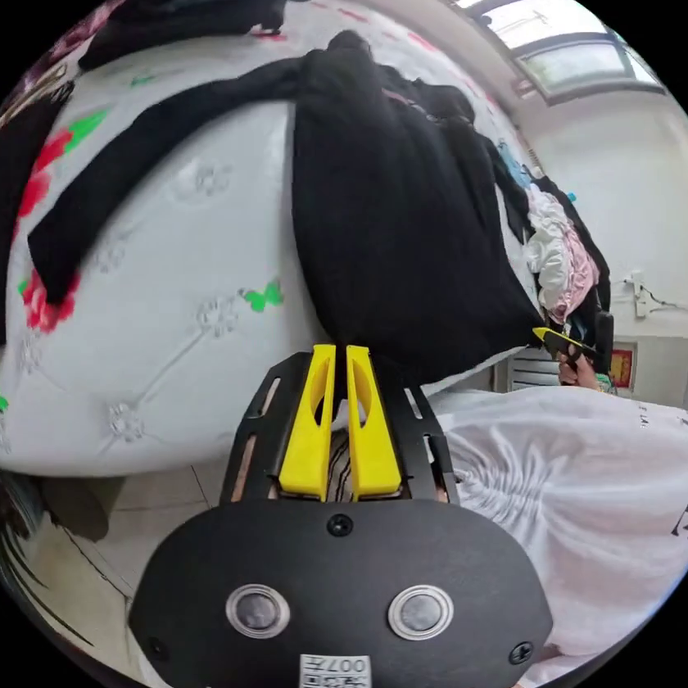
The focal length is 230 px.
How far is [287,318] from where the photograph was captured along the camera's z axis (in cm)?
22.9

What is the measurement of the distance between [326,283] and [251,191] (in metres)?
0.138

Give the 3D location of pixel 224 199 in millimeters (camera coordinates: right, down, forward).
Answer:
(-128, -153, 198)

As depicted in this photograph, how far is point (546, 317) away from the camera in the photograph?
2.385 feet

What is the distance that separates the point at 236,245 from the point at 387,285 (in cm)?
17.8

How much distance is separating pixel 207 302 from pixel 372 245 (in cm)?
19.6

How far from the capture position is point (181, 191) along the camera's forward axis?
0.175 metres

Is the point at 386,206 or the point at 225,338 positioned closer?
the point at 225,338

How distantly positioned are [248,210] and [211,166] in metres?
0.076

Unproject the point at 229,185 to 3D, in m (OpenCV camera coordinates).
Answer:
(-0.125, -0.174, 0.200)

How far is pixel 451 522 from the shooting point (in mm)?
44

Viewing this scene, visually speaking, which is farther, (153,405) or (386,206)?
(386,206)

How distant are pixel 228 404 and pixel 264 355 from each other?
58 mm

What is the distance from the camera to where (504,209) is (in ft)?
1.830

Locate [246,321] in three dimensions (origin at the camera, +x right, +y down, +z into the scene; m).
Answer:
(-0.092, -0.022, 0.208)

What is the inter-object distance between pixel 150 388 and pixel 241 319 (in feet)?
0.352

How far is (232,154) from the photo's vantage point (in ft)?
0.650

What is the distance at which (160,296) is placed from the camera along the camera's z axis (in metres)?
0.168

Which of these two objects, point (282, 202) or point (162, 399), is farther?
point (282, 202)

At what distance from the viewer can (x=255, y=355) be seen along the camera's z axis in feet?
0.687

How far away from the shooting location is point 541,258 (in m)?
0.637
